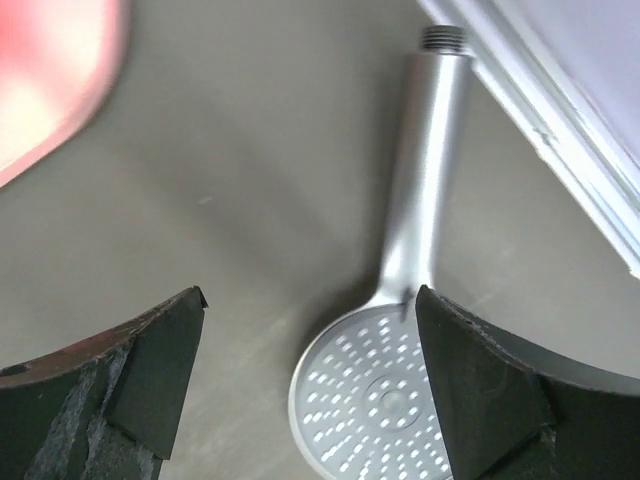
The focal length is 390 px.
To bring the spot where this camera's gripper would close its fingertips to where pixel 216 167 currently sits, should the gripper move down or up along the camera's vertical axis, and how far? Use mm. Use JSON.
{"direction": "up", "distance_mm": 65}

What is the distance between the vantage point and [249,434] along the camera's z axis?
251 mm

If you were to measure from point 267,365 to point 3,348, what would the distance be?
165 millimetres

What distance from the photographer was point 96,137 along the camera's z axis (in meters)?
0.229

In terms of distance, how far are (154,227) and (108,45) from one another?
0.100 metres

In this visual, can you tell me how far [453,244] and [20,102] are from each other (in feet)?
0.827

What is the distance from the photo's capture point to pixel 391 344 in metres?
0.222

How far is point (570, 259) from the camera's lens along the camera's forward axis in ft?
0.801

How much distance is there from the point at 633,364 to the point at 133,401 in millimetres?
298

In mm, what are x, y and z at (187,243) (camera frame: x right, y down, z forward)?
(-80, 0, 237)

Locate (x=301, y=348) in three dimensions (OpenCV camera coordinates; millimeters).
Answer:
(-11, 66, 245)

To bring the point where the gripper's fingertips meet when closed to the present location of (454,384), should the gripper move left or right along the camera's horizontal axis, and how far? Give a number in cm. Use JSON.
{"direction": "right", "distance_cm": 4.1}

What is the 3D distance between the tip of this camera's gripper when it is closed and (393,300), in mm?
90

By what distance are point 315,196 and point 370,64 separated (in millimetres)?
84

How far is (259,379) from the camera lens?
0.247 meters

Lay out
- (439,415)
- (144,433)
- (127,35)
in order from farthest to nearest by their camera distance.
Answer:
(127,35) > (439,415) > (144,433)

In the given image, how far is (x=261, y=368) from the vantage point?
246 millimetres

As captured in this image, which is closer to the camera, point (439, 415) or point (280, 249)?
point (439, 415)

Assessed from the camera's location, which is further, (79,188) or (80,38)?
(79,188)

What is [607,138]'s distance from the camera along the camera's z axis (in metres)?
0.233

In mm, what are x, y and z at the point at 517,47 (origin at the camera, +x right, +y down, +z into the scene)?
(116, -115, 227)

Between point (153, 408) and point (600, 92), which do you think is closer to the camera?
point (153, 408)

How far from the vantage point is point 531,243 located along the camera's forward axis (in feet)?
0.796

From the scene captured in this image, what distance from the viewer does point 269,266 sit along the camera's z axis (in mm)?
240

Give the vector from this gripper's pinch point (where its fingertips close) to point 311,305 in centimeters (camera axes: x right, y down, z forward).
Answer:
(-0.1, 1.8, 9.4)

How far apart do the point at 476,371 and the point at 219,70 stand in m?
0.210

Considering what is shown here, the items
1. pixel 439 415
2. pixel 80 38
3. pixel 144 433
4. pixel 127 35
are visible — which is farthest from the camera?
pixel 127 35
